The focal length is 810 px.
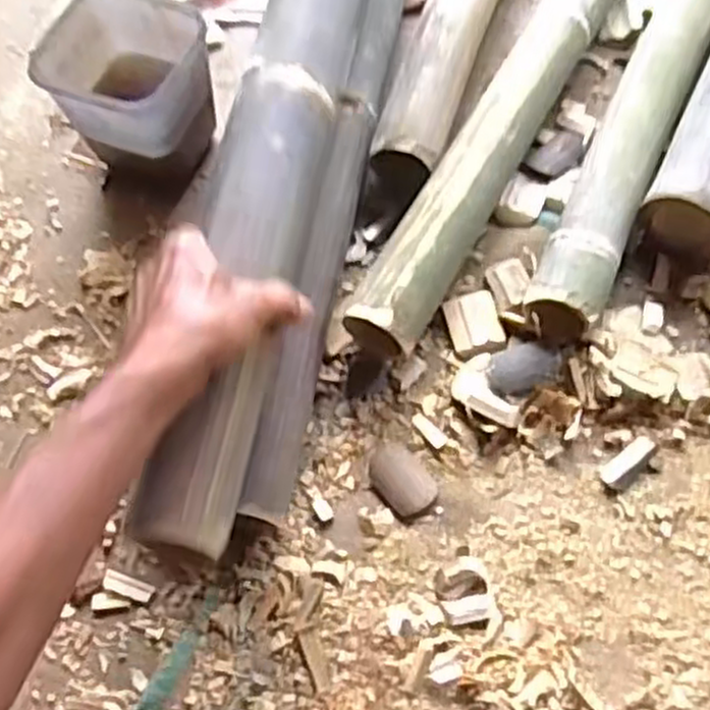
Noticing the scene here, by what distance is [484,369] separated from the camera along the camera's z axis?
638 mm

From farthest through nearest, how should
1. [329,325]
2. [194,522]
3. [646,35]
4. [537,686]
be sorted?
[646,35]
[329,325]
[537,686]
[194,522]

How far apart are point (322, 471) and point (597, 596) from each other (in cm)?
22.7

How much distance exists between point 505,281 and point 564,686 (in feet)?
1.038

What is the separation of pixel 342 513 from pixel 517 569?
138mm

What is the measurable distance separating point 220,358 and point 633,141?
406mm

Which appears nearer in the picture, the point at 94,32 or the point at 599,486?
the point at 599,486

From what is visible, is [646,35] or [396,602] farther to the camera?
[646,35]

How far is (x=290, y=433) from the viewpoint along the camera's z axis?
1.956 feet

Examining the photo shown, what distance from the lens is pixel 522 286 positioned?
0.655 m

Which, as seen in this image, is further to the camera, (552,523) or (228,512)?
(552,523)

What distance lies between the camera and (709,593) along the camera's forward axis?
1.873 feet

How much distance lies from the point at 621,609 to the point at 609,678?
0.049 m

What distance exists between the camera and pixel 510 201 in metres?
0.704

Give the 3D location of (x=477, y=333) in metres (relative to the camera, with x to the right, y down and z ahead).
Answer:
(0.102, -0.017, 0.654)

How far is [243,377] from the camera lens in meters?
0.518

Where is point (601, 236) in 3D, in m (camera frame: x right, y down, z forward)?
(0.197, -0.093, 0.628)

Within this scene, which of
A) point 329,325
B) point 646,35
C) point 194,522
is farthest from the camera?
point 646,35

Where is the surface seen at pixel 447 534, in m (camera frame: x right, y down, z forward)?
(0.072, 0.136, 0.602)

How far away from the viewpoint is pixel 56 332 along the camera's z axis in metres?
0.688

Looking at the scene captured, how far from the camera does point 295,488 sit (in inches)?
24.58

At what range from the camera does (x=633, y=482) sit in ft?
1.978

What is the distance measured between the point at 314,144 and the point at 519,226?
19.9cm
